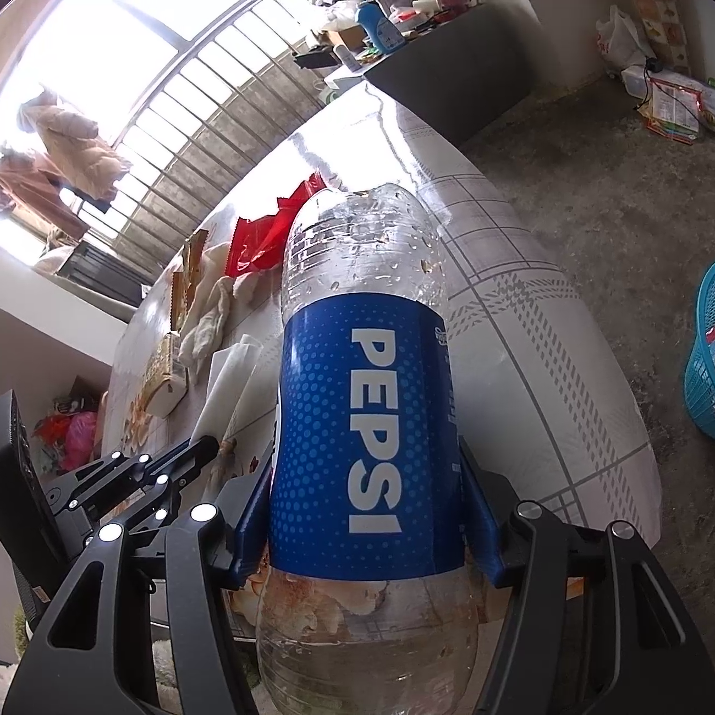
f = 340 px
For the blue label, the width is 5.1 cm.
